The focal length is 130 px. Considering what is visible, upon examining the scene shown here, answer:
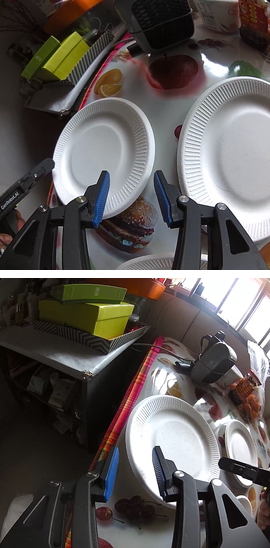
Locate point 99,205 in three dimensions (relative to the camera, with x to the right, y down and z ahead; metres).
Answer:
(-0.022, 0.043, 0.071)

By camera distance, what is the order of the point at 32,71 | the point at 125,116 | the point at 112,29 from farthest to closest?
the point at 112,29, the point at 32,71, the point at 125,116

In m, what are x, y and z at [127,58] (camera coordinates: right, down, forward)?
(-0.014, -0.160, 0.238)

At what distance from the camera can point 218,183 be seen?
100mm

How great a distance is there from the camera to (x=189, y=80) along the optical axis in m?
0.16

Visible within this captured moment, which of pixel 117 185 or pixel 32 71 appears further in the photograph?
pixel 32 71

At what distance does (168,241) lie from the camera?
0.10 metres

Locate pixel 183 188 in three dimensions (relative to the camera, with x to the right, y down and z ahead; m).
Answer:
(0.044, 0.048, 0.107)

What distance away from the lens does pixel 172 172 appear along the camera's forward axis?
0.423ft

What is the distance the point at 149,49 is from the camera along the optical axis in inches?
7.52

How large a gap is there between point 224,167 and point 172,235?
0.09 meters

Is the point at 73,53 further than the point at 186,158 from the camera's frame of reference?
Yes

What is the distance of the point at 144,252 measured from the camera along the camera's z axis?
105mm

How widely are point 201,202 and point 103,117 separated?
172mm

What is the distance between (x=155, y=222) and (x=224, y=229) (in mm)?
91

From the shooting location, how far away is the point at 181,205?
0.07 metres

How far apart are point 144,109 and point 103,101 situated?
2.73 inches

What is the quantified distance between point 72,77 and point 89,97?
0.12 m

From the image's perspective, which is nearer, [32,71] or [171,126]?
[171,126]

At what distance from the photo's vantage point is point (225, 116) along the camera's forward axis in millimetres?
115

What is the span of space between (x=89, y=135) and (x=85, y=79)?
0.21m

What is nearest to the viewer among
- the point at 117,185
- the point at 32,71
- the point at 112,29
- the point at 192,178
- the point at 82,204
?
the point at 82,204

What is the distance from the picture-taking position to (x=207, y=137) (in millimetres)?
117
